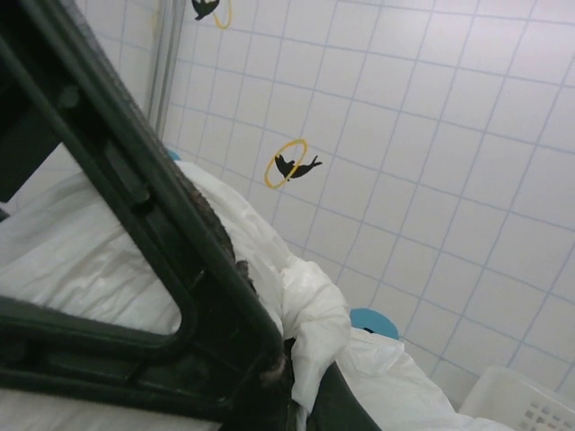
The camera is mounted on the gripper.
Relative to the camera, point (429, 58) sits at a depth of 20 inches.
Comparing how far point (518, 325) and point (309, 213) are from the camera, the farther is point (309, 213).
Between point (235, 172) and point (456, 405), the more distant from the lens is point (235, 172).
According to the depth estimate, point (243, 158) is 27 inches from the camera.
